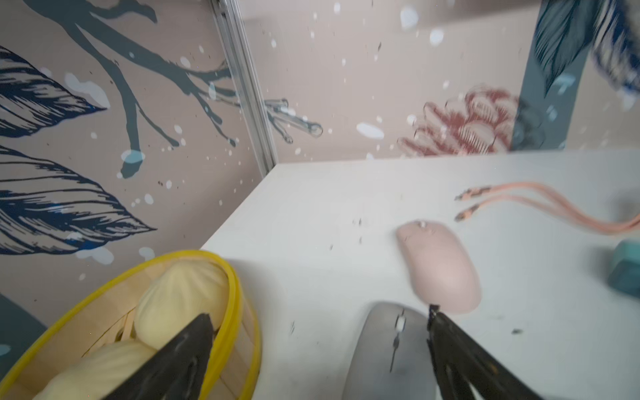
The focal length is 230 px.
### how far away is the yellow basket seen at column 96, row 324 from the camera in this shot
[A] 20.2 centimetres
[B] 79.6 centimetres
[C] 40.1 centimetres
[A] 20.2 centimetres

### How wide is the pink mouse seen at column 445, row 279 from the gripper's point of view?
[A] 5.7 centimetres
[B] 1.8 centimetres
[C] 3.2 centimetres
[A] 5.7 centimetres

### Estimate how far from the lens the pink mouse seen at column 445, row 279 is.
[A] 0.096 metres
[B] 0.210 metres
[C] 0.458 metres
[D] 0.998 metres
[B] 0.210 metres

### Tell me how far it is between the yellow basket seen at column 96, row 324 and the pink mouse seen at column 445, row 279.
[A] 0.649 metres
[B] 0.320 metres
[B] 0.320 metres

